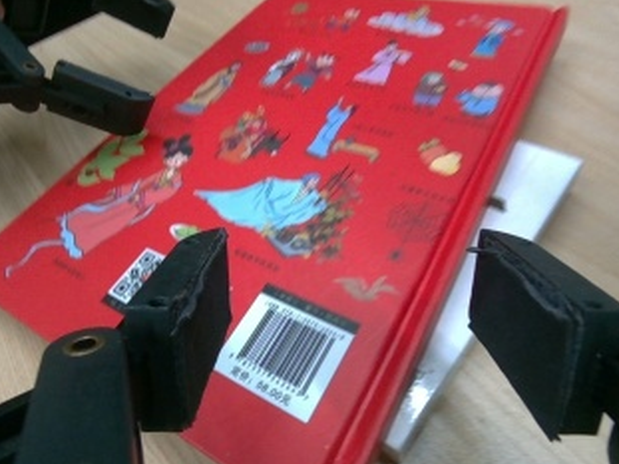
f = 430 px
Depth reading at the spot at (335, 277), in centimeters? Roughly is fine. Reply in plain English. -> The camera is 14 cm from the spot at (335, 277).
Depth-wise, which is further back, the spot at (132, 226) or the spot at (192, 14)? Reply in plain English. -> The spot at (192, 14) is deeper.
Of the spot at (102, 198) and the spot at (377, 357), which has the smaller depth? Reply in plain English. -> Closer: the spot at (377, 357)
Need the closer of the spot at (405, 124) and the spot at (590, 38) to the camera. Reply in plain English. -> The spot at (405, 124).
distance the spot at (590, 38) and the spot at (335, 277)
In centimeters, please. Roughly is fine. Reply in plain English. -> Roughly 21 cm in a straight line.
